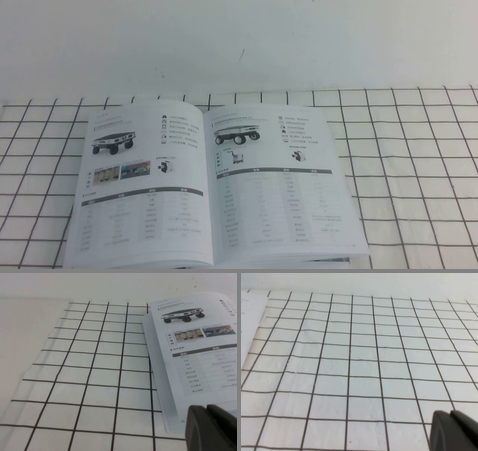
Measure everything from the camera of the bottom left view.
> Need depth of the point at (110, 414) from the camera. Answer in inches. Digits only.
12.2
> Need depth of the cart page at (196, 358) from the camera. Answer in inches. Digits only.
13.0
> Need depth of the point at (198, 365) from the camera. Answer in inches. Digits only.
12.6
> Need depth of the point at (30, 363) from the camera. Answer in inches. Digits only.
15.5
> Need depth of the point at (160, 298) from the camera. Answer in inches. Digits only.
22.8
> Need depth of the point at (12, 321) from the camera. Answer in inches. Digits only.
19.8
